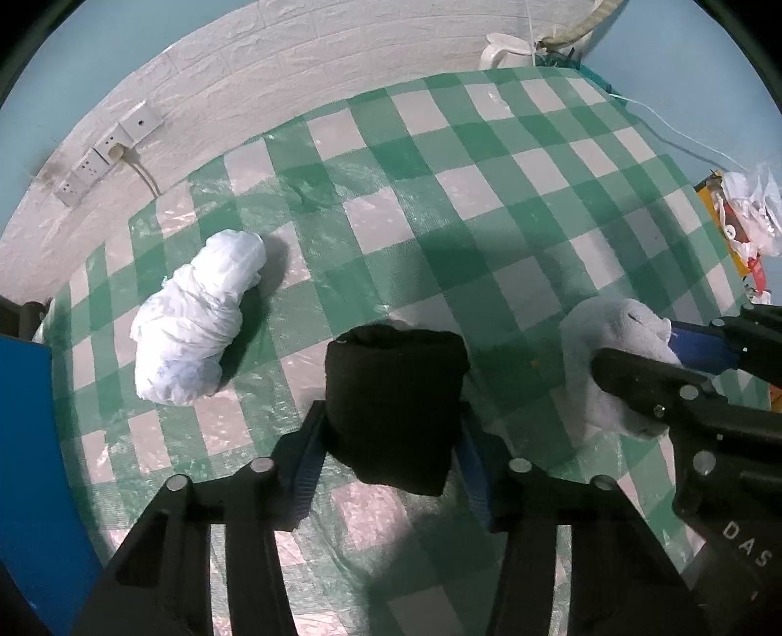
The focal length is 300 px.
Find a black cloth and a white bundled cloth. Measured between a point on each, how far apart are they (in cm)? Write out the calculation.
Black cloth: pixel (392, 383), depth ≈ 10.3 cm
White bundled cloth: pixel (183, 328), depth ≈ 10.6 cm
Gap in the image plane ≈ 9.0 cm
Depth gap = 10.6 − 10.3 = 0.3 cm
Total distance = √(gap in the image plane² + depth gap²) = √(9.0² + 0.3²) = 9.0 cm
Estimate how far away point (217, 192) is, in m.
0.152
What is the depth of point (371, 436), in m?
0.102
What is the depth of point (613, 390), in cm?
8.8
